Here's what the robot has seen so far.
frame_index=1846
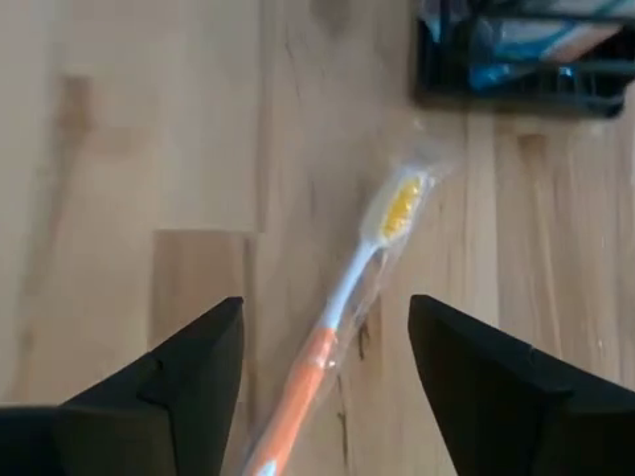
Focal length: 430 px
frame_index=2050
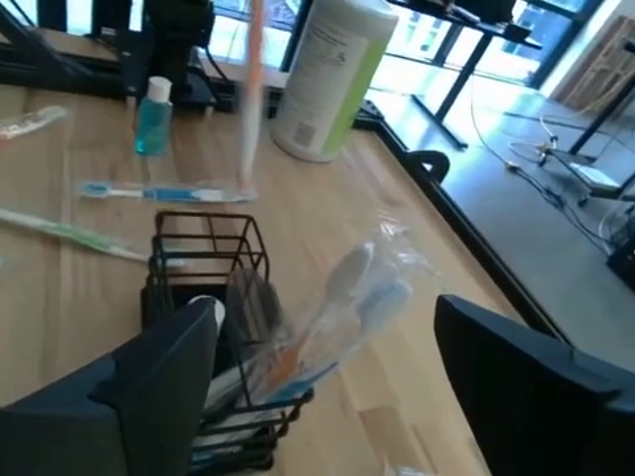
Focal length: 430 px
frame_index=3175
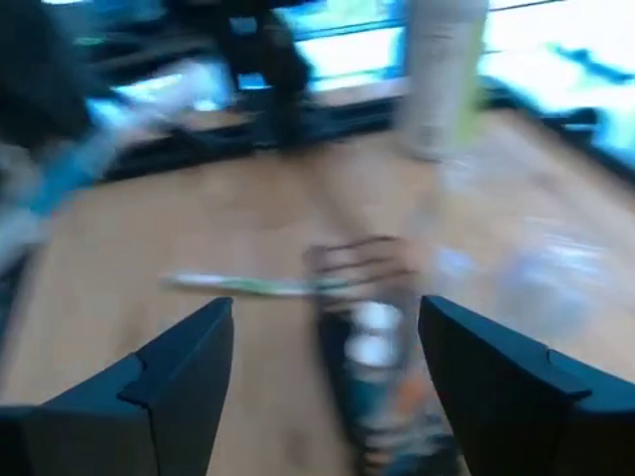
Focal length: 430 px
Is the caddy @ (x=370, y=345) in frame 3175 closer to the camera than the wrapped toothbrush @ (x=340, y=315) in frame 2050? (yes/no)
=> No.
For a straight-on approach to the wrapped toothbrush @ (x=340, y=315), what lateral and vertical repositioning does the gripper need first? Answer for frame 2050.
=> 1.3 cm to the right, 5.5 cm down.
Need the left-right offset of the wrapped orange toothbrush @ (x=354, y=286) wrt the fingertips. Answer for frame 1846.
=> 1.2 cm to the right.
